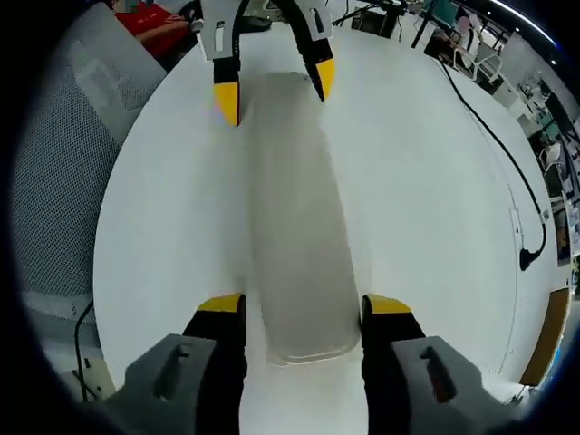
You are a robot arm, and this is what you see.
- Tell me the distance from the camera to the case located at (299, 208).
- about 11.7 centimetres
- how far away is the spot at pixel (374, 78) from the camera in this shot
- about 21.0 centimetres
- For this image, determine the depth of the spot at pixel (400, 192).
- about 15.4 centimetres
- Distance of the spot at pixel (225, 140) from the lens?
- about 16.0 centimetres
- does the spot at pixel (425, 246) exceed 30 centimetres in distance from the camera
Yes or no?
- no
